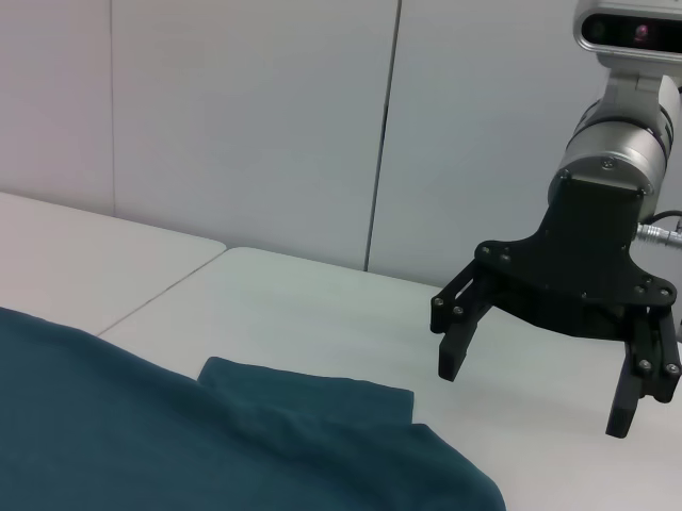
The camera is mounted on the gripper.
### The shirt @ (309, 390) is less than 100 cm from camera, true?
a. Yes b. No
a

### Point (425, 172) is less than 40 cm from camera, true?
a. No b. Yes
a

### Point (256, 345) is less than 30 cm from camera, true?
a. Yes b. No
b

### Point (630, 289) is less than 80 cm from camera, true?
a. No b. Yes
b

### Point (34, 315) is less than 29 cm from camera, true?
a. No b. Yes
a

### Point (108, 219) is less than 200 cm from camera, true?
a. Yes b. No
a

